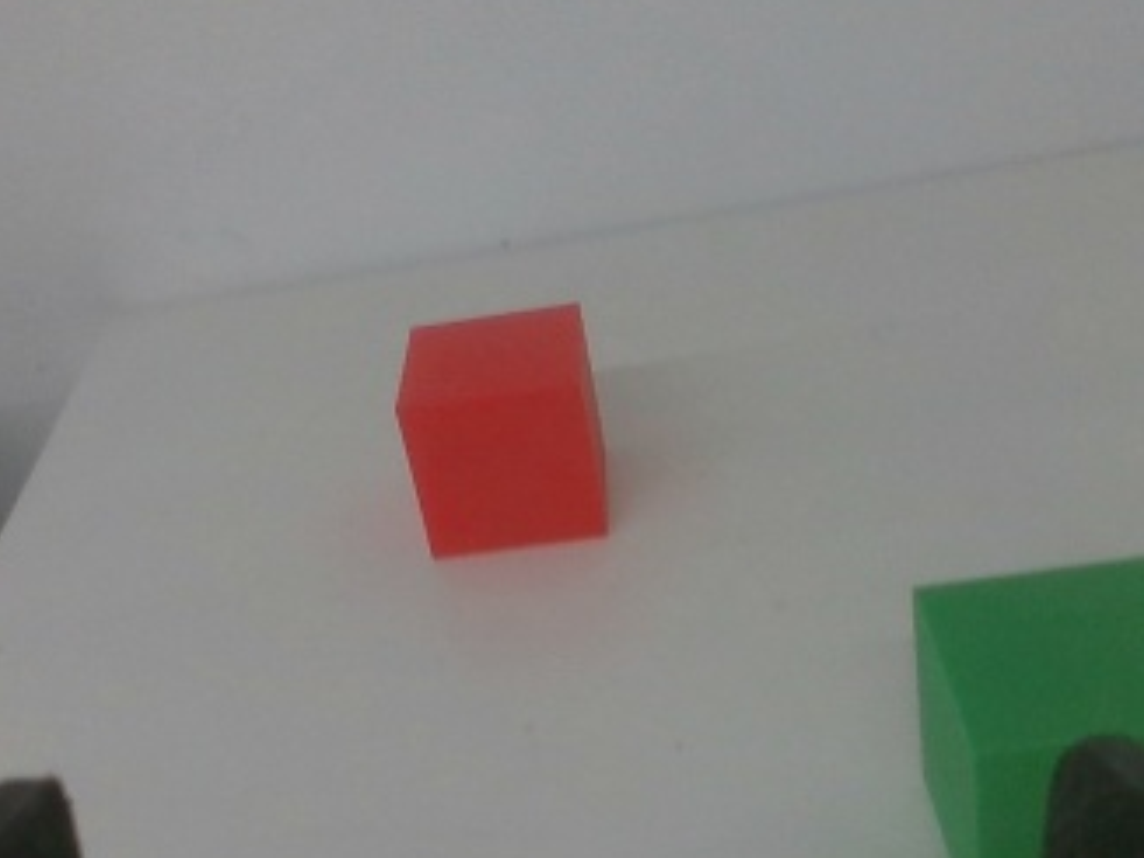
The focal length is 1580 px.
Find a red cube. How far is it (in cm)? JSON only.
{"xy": [495, 397], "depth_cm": 41.1}
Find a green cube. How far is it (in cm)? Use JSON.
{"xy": [1068, 656], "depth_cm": 29.0}
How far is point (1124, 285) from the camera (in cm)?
52.2
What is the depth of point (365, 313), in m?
0.613
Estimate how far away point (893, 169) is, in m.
0.615
